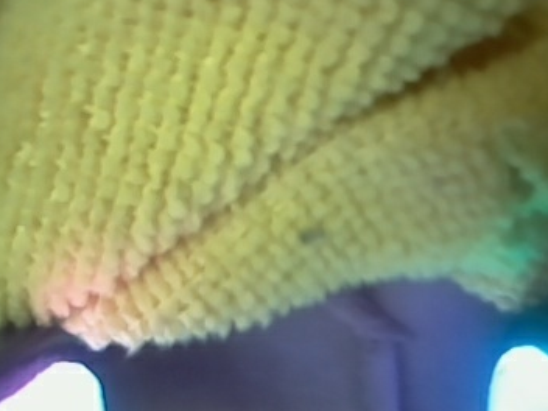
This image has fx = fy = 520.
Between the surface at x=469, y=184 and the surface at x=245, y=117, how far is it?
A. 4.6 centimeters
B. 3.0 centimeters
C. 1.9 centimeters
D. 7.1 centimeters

B. 3.0 centimeters

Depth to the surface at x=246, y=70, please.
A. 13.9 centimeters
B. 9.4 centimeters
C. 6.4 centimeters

C. 6.4 centimeters

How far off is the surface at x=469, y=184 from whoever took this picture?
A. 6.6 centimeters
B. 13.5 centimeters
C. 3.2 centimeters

A. 6.6 centimeters

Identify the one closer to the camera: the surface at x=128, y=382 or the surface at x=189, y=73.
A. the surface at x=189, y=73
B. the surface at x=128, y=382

A. the surface at x=189, y=73

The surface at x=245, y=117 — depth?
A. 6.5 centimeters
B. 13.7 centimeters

A. 6.5 centimeters

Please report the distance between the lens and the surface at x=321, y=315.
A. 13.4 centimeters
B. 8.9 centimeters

B. 8.9 centimeters

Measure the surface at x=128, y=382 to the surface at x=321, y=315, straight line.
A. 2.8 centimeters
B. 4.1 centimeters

B. 4.1 centimeters

